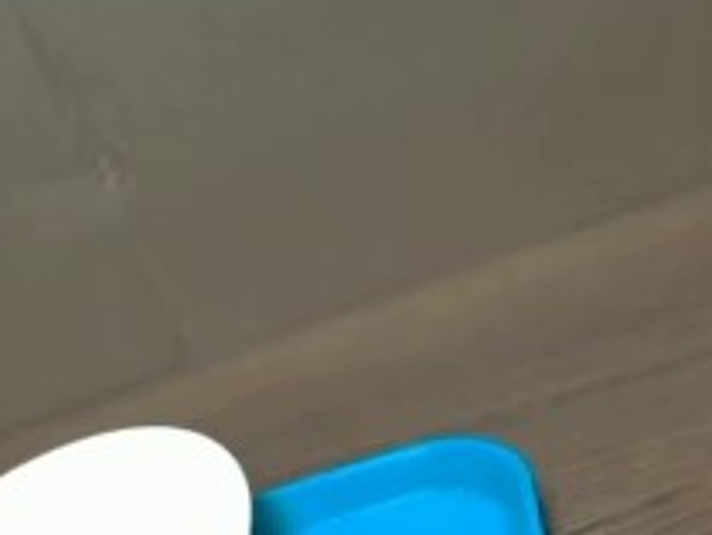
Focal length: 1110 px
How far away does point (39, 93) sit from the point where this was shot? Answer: 61.1 centimeters
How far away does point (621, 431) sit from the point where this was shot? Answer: 43.2 centimeters
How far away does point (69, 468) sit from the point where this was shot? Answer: 50.7 centimeters
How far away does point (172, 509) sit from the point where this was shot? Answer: 46.9 centimeters
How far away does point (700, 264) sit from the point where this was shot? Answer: 52.3 centimeters
